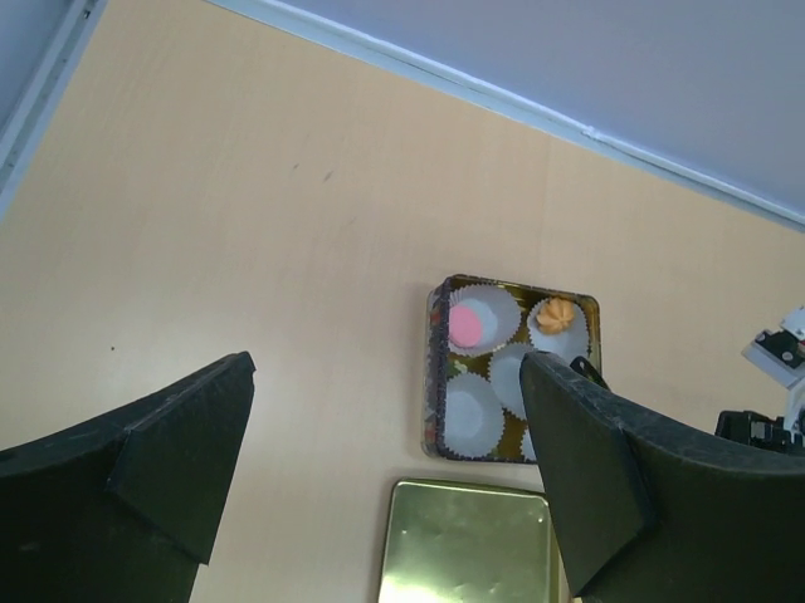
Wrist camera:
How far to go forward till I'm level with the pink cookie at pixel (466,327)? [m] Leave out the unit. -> 0.208
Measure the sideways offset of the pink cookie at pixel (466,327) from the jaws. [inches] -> 2.6 right
